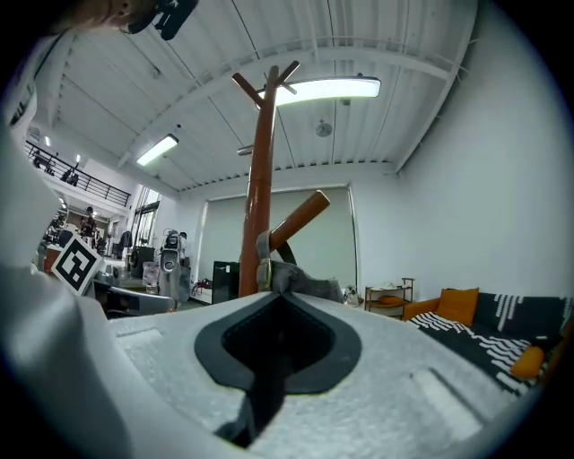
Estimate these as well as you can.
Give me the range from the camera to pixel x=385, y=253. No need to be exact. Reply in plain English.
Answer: The range from the camera to pixel x=385, y=253 is 193 centimeters.
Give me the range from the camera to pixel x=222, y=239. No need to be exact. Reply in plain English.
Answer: The range from the camera to pixel x=222, y=239 is 291 centimeters.
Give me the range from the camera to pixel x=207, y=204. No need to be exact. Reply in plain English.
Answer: The range from the camera to pixel x=207, y=204 is 329 centimeters.
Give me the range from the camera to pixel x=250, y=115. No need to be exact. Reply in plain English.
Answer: The range from the camera to pixel x=250, y=115 is 146 centimeters.
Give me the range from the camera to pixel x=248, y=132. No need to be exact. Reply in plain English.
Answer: The range from the camera to pixel x=248, y=132 is 173 centimeters.
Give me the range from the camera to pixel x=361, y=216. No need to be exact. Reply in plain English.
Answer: The range from the camera to pixel x=361, y=216 is 217 centimeters.
